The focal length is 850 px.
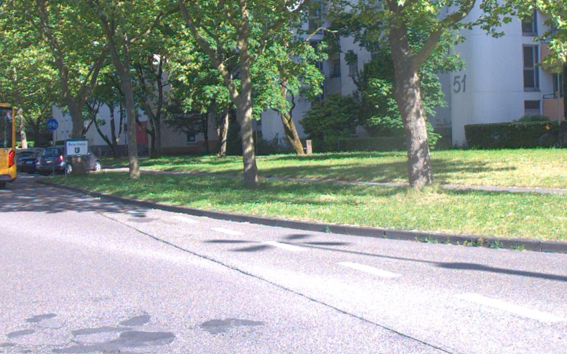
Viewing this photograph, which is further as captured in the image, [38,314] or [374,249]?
[374,249]

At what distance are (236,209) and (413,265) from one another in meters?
8.26

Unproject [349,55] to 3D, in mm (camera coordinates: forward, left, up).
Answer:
(52380, -4093, 7173)

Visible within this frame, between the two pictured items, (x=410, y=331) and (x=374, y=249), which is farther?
(x=374, y=249)

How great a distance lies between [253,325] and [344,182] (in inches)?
743

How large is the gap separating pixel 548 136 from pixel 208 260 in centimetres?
2893

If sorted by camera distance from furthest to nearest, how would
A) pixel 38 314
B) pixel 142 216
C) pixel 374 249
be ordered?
pixel 142 216, pixel 374 249, pixel 38 314

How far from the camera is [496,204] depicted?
16.5 m

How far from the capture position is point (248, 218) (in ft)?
58.3

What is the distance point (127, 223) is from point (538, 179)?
469 inches

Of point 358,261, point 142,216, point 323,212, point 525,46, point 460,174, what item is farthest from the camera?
point 525,46

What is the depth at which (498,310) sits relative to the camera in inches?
303

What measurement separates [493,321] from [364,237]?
6.72 metres

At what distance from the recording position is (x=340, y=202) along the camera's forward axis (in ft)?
61.7

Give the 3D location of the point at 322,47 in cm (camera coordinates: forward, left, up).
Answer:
(5181, -239, 759)

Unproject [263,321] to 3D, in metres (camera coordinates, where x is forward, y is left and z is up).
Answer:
(7.53, 0.17, -1.20)

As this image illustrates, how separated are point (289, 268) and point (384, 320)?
3213 mm

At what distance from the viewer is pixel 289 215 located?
55.3ft

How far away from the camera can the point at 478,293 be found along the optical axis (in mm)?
8589

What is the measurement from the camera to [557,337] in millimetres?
6506

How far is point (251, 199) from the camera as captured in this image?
66.7 feet

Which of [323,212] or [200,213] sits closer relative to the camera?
[323,212]

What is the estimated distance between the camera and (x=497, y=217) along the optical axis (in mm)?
14289
